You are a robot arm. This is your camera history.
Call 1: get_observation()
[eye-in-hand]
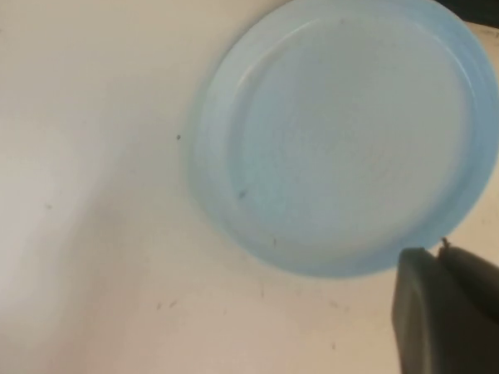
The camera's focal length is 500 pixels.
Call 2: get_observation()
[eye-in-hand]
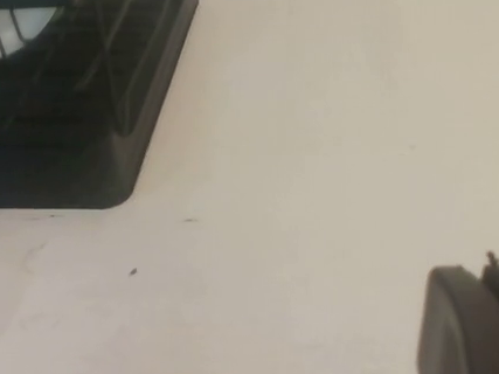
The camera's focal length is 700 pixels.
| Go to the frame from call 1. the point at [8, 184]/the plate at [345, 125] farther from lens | point at [8, 184] |
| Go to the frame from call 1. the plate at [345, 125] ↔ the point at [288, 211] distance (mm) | 68 |
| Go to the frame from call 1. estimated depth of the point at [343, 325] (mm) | 305 |
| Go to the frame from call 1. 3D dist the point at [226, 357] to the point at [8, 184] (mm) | 259 |
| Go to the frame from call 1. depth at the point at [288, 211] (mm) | 334 |
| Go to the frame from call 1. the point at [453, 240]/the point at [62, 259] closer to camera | point at [453, 240] |
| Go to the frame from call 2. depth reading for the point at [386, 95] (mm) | 488 |
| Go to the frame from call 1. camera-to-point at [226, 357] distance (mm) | 331 |
